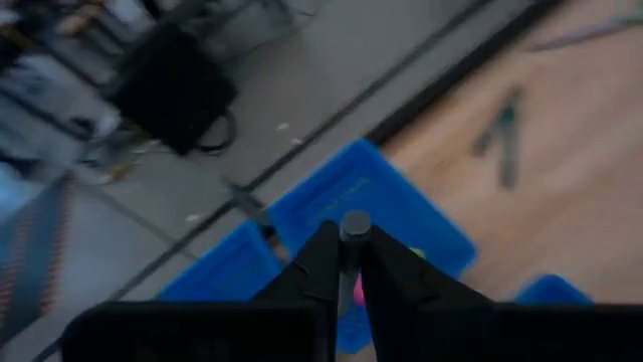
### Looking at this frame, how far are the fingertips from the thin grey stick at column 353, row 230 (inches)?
0.8 in away.

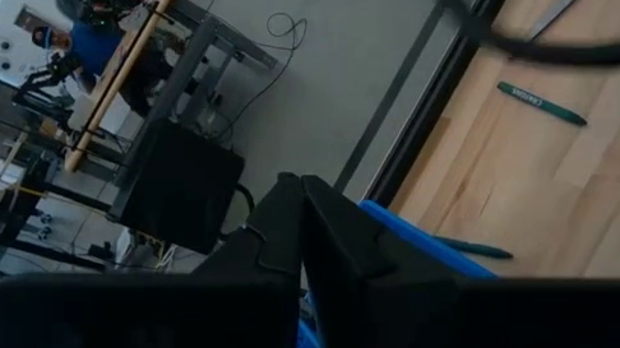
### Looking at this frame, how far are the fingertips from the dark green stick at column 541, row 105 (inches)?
13.3 in away.

